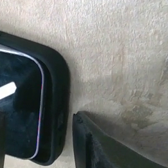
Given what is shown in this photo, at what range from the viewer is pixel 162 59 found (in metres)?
0.11

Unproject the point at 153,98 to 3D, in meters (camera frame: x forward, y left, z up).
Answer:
(0.124, -0.029, -0.006)

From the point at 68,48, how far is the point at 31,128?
51 mm

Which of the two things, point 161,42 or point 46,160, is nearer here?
point 161,42

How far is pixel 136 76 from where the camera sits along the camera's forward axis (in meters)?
0.12

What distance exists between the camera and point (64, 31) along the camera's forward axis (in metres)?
0.13

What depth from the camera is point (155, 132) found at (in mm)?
131

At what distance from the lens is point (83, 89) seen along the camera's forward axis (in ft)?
0.47

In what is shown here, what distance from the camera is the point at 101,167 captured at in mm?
82

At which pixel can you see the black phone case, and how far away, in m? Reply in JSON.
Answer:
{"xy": [55, 78], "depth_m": 0.137}

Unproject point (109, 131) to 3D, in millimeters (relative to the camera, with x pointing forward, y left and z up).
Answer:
(145, -12, -24)

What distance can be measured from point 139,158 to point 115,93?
0.05 meters

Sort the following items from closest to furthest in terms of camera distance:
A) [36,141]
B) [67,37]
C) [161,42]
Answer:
1. [161,42]
2. [67,37]
3. [36,141]

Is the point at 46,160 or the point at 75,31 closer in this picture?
the point at 75,31

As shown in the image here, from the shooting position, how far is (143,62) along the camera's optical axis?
0.12 meters

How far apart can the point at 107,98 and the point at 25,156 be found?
0.06 m

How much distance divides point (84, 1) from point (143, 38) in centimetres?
2.9

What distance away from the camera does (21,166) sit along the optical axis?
21.0cm
